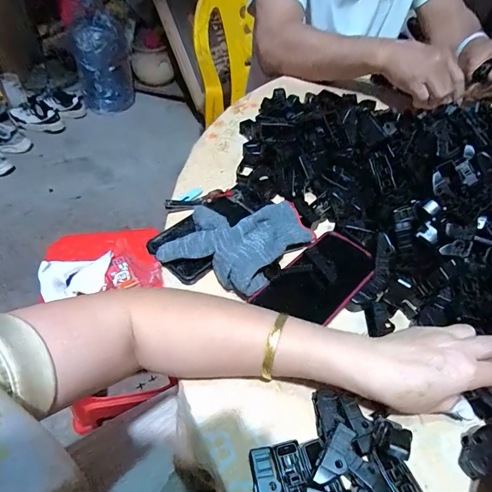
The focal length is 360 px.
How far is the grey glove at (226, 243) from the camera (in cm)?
40.6
